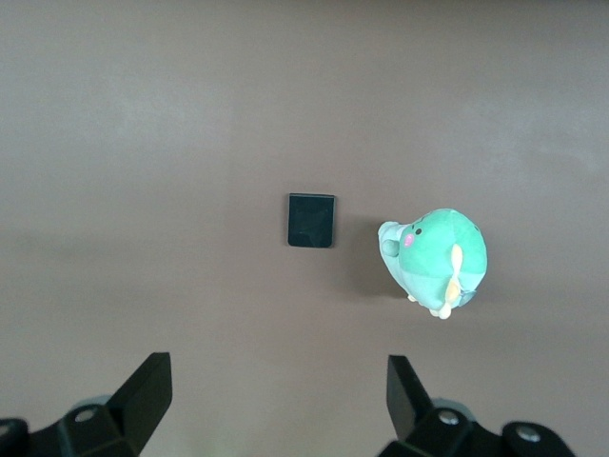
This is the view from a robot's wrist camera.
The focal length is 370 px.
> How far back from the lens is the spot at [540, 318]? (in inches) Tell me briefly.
The distance from the camera to the spot at [540, 318] is 23.9 inches.
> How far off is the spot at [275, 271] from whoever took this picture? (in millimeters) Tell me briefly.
In camera coordinates, the spot at [275, 271] has a depth of 613 millimeters.
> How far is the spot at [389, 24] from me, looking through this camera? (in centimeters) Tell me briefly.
The spot at [389, 24] is at a depth of 55.0 centimeters.
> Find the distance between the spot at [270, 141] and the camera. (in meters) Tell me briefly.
The range from the camera to the spot at [270, 141] is 0.582 meters.
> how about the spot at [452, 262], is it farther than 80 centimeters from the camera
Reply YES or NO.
NO
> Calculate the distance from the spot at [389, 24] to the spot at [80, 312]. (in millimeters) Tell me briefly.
Measured in 3D, the distance from the spot at [389, 24] to the spot at [80, 312] is 695 millimeters.
